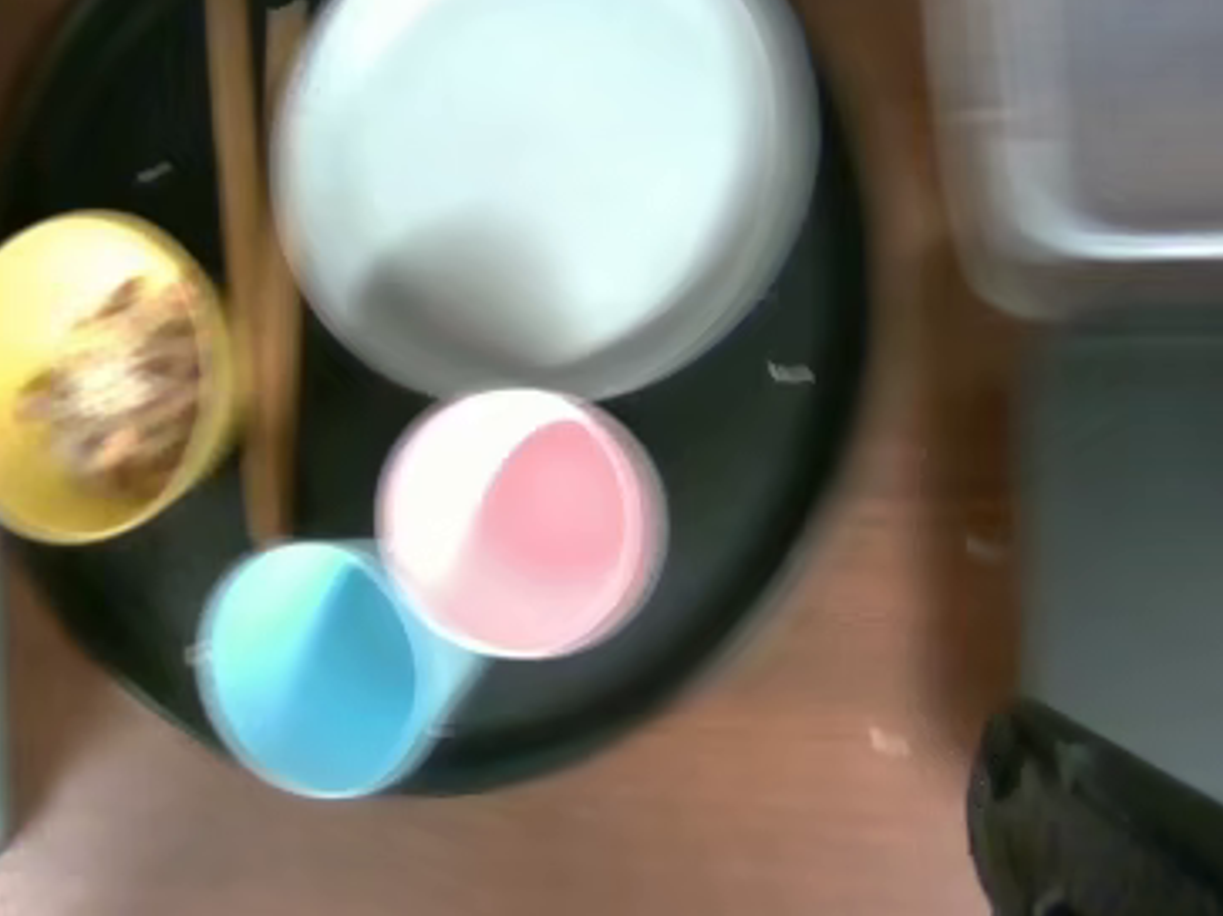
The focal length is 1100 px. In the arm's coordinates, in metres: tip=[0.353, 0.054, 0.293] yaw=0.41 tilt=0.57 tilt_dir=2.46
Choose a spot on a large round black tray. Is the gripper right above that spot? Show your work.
Large round black tray: at (739, 422)
Going straight down, the gripper lands at: (718, 506)
Error right in the picture ≈ 0.007 m
Error up in the picture ≈ 0.030 m
Picture right, in the arm's axes = (cos(yaw), sin(yaw)) = (cos(0.41), sin(0.41)) = (0.917, 0.399)
Picture up, in the arm's axes = (-sin(yaw), cos(yaw)) = (-0.399, 0.917)
Move = error right · picture right + error up · picture up = 0.007 · (0.917, 0.399) + 0.030 · (-0.399, 0.917) = (-0.006, 0.030) m
Target = tip + move = (0.353, 0.054) + (-0.006, 0.030) = (0.347, 0.084) m
Distance to move = √((-0.006)² + 0.030²) = 0.031 m
Lined up (within 0.02 m)? 0.031 ≥ 0.02, so no
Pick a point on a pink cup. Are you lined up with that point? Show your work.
Pink cup: at (523, 516)
Going straight down, the gripper lands at: (718, 506)
Error right in the picture ≈ -0.056 m
Error up in the picture ≈ -0.001 m
Picture right, in the arm's axes = (cos(yaw), sin(yaw)) = (cos(0.41), sin(0.41)) = (0.917, 0.399)
Picture up, in the arm's axes = (-sin(yaw), cos(yaw)) = (-0.399, 0.917)
Move = error right · picture right + error up · picture up = -0.056 · (0.917, 0.399) + (-0.001) · (-0.399, 0.917) = (-0.051, -0.023) m
Target = tip + move = (0.353, 0.054) + (-0.051, -0.023) = (0.302, 0.031) m
Distance to move = √((-0.051)² + (-0.023)²) = 0.056 m
Lined up (within 0.02 m)? 0.056 ≥ 0.02, so no
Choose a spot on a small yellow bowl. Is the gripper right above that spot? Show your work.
Small yellow bowl: at (58, 267)
Going straight down, the gripper lands at: (718, 506)
Error right in the picture ≈ -0.252 m
Error up in the picture ≈ 0.089 m
Picture right, in the arm's axes = (cos(yaw), sin(yaw)) = (cos(0.41), sin(0.41)) = (0.917, 0.399)
Picture up, in the arm's axes = (-sin(yaw), cos(yaw)) = (-0.399, 0.917)
Move = error right · picture right + error up · picture up = -0.252 · (0.917, 0.399) + 0.089 · (-0.399, 0.917) = (-0.267, -0.019) m
Target = tip + move = (0.353, 0.054) + (-0.267, -0.019) = (0.086, 0.035) m
Distance to move = √((-0.267)² + (-0.019)²) = 0.268 m
Lined up (within 0.02 m)? 0.268 ≥ 0.02, so no
